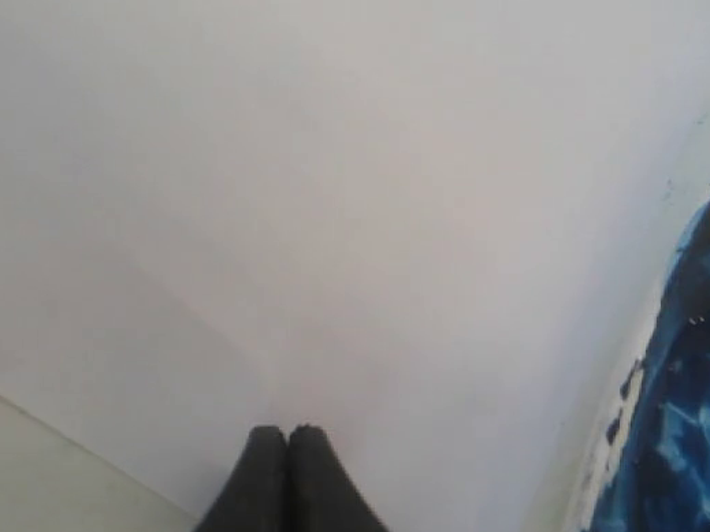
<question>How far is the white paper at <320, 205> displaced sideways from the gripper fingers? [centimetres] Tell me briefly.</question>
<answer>0.8 centimeters to the right, more or less.</answer>
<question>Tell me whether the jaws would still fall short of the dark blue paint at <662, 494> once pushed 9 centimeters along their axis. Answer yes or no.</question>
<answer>No</answer>
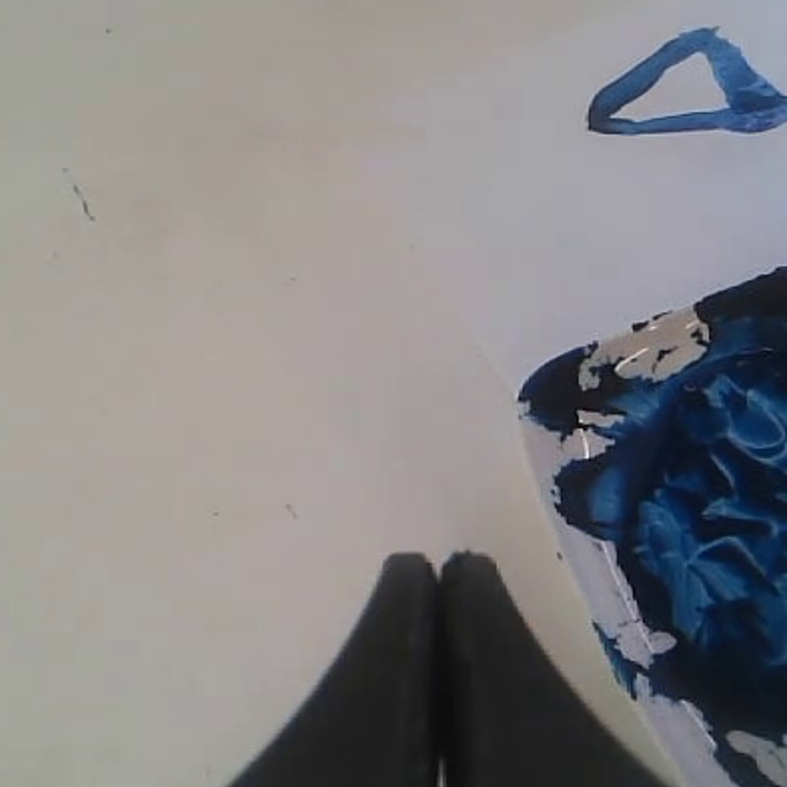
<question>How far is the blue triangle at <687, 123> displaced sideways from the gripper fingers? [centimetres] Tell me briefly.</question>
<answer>13.6 centimeters to the right, more or less.</answer>
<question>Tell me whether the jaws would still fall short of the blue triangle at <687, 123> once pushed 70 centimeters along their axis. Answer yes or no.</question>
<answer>No</answer>
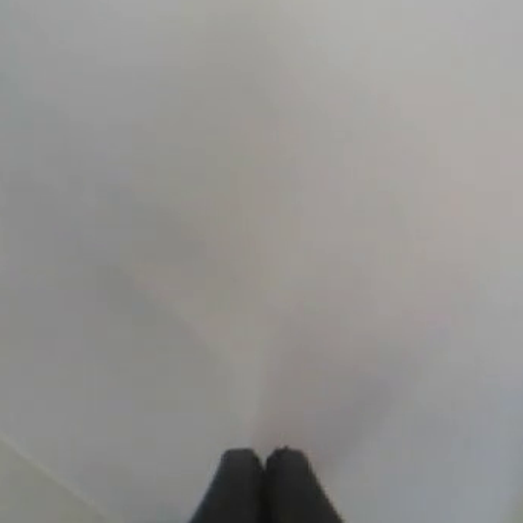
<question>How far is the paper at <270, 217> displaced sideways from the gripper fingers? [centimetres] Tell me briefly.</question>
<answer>0.2 centimeters to the right, more or less.</answer>
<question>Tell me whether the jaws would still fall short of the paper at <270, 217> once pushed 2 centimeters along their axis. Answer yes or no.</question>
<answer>Yes</answer>
